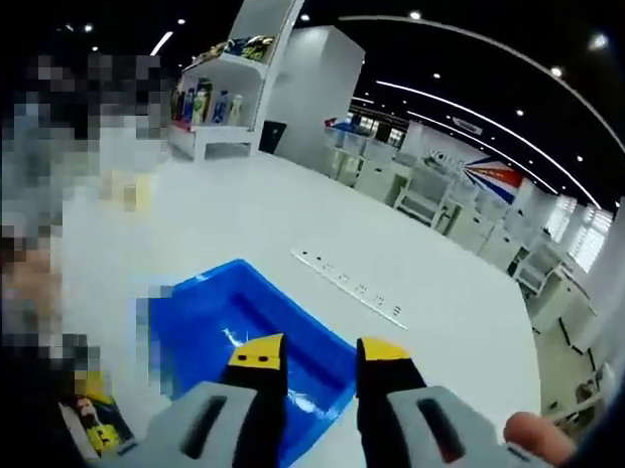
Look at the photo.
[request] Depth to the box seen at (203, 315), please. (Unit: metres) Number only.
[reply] 0.268
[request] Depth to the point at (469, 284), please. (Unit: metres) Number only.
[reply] 0.508
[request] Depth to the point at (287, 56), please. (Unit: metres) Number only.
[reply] 2.165
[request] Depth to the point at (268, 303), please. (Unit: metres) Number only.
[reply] 0.274
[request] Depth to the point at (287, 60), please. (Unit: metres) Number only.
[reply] 2.192
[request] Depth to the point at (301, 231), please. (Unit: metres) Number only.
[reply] 0.549
